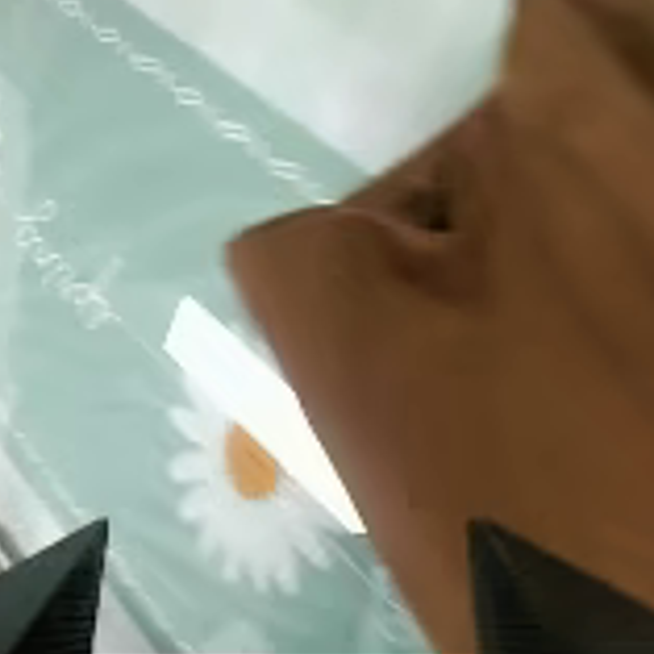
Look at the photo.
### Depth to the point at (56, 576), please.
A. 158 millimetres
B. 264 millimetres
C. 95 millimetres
A

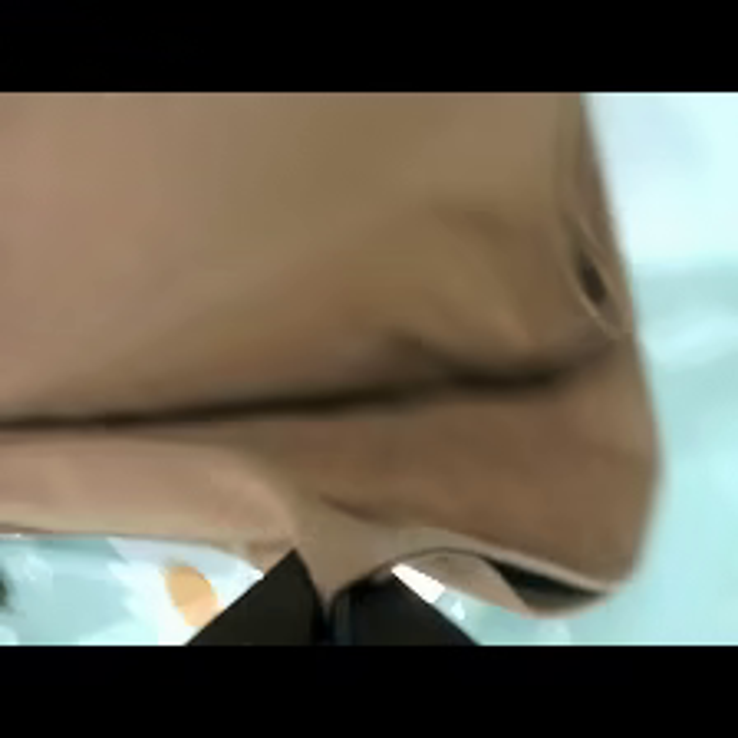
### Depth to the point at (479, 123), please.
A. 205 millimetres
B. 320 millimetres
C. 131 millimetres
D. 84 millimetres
A

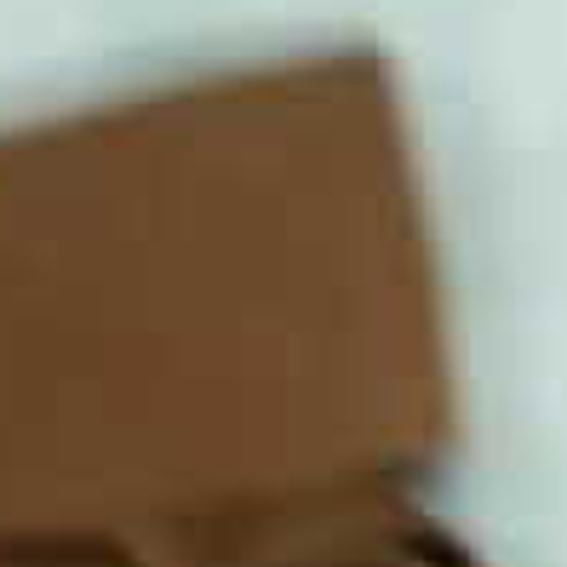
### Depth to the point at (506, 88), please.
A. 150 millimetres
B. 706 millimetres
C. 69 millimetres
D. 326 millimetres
D

